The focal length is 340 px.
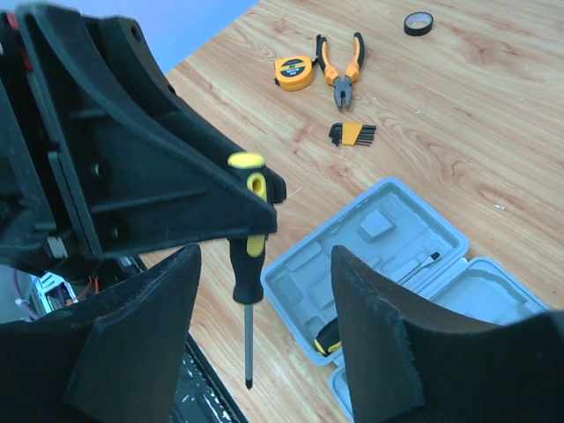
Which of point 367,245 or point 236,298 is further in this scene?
point 367,245

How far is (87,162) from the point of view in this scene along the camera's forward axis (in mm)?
139

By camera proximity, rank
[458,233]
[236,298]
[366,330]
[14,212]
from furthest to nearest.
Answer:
[458,233], [236,298], [14,212], [366,330]

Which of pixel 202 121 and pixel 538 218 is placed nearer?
pixel 202 121

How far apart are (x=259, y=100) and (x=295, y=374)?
0.403m

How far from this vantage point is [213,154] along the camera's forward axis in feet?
0.583

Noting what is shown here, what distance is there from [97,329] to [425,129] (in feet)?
1.521

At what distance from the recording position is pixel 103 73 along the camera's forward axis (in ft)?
0.432

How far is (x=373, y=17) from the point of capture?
57.6cm

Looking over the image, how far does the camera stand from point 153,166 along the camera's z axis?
0.145 meters

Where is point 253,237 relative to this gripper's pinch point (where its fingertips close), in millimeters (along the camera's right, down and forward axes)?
(-6, -6, 17)

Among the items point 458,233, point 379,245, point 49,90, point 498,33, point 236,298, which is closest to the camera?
point 49,90

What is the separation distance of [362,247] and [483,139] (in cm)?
20.7

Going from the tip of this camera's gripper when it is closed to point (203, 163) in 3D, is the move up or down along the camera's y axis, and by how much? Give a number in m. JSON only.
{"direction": "up", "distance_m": 0.039}

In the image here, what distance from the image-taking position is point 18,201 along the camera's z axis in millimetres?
152

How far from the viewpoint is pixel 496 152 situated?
0.409 metres

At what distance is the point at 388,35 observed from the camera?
547 mm

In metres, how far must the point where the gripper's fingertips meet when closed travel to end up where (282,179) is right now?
0.050

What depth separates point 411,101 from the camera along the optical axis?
0.475 metres

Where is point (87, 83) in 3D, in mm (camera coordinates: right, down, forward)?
(-69, -45, 123)

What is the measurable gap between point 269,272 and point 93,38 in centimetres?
28.6

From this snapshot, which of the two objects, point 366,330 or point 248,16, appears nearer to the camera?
point 366,330

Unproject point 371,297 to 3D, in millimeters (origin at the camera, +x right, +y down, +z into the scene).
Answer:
(24, 23, 89)

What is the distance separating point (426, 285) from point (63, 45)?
13.38 inches

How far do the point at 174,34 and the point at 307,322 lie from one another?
1.944 ft

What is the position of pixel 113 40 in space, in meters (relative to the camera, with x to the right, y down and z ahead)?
(-0.077, -0.078, 0.157)

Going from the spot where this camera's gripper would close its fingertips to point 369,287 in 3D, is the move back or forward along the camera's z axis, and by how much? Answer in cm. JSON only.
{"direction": "back", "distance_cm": 5.3}
